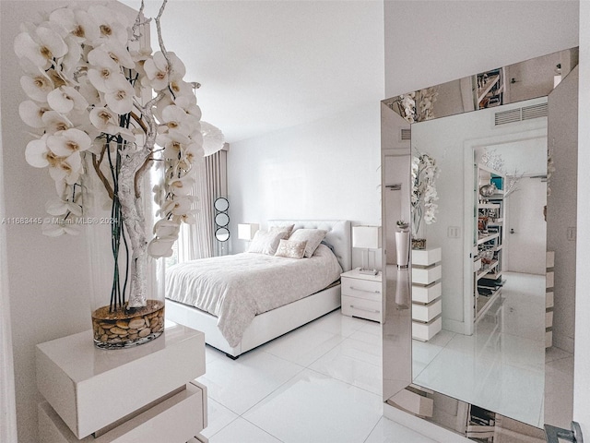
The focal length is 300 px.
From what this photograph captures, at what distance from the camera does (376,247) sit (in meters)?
3.54

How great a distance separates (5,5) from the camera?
85cm

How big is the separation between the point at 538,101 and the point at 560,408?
4.29 feet

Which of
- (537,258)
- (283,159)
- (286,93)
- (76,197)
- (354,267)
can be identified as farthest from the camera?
(283,159)

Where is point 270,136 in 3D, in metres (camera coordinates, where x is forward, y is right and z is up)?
(5.16, -0.42, 1.48)

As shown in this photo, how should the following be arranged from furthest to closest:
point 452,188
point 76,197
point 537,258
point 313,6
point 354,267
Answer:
point 354,267 > point 313,6 > point 452,188 > point 537,258 > point 76,197

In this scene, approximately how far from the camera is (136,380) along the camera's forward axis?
0.76 meters

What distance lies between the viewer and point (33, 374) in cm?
90

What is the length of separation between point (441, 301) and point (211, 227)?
186 inches

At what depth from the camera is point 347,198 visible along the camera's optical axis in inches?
168

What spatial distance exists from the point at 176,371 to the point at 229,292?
1.82 metres

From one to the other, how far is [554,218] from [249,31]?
2.29 m

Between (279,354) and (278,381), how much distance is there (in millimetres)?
434

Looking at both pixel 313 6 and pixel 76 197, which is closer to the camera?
pixel 76 197

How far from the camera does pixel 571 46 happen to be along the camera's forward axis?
1.24 meters

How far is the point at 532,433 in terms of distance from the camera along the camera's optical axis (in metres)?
1.33

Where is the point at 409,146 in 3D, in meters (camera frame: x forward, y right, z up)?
(1.69, 0.65, 0.43)

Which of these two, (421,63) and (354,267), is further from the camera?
(354,267)

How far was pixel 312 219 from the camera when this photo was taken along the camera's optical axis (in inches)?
184

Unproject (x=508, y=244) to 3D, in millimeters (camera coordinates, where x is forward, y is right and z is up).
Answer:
(1408, 1009, -107)

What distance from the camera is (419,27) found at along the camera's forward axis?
1.66 meters

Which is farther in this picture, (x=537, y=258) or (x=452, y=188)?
(x=452, y=188)

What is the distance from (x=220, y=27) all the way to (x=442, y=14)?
5.00 ft
